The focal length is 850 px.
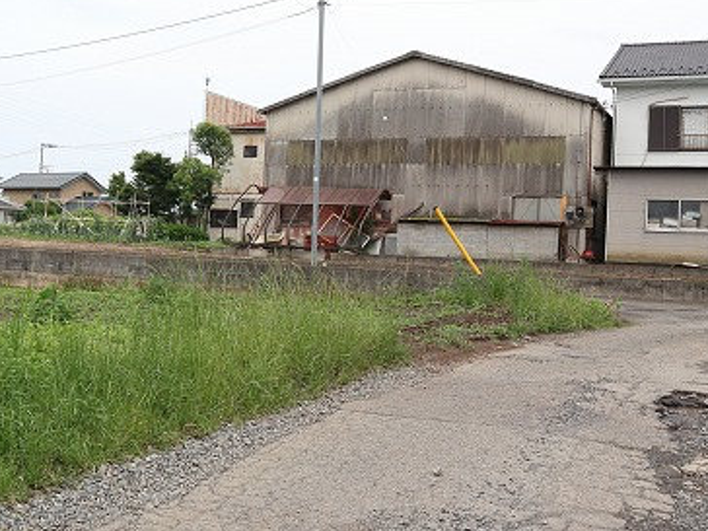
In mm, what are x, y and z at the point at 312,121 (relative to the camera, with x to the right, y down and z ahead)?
(-1490, -5106, 29740)

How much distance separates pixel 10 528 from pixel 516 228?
22.6 meters

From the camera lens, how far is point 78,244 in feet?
93.5

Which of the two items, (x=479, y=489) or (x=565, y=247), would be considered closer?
(x=479, y=489)

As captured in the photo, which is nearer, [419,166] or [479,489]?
[479,489]

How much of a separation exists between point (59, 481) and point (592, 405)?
428 cm

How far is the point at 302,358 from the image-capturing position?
707cm

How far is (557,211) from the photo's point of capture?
26.2 m

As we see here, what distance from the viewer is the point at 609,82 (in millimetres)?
25697

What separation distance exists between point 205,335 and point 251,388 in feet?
2.08

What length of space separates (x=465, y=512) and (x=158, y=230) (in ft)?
103

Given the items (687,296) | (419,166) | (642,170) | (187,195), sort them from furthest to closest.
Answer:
(187,195) > (419,166) > (642,170) > (687,296)

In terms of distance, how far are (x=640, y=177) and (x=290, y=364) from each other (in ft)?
61.3

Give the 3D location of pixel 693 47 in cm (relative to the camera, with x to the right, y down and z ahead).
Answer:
(1053, -679, 2659)

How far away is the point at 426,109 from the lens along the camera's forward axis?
2843 cm

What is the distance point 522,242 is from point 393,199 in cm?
528

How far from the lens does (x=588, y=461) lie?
522 centimetres

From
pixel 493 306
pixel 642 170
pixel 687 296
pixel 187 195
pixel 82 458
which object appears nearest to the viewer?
pixel 82 458

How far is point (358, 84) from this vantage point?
2944cm

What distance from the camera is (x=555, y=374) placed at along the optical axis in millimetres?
8246

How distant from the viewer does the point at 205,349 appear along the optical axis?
20.2 ft

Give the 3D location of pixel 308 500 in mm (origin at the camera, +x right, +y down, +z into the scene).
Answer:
(-232, 1177, 4286)

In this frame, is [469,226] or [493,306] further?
[469,226]
